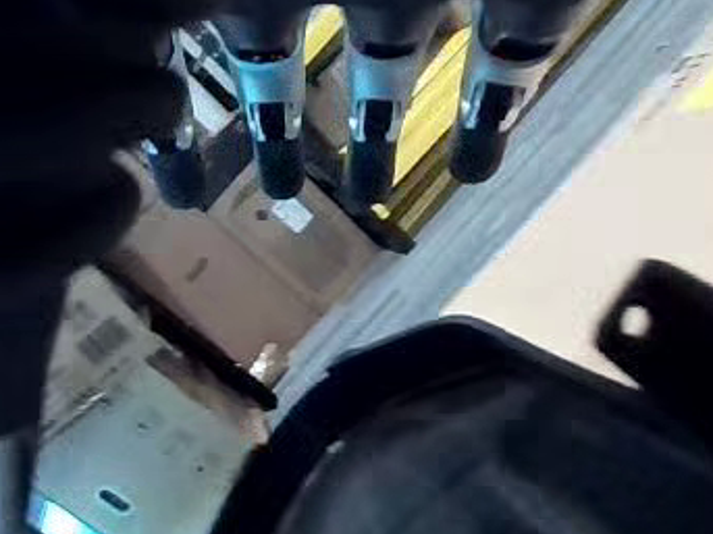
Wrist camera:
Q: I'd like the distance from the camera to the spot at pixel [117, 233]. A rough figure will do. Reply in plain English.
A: Looks like 8cm.
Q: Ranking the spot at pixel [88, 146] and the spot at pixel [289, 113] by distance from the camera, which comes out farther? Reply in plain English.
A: That would be the spot at pixel [289, 113].
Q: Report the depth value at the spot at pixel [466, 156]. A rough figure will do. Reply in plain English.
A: Looks like 18cm.
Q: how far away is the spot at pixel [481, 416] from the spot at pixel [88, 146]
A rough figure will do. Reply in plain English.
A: The distance is about 18cm.
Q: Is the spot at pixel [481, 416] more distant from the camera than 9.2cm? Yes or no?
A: yes
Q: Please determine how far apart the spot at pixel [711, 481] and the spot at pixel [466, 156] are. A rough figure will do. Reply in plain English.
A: Around 10cm.
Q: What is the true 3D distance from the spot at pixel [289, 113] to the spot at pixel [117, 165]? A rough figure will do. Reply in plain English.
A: About 11cm.
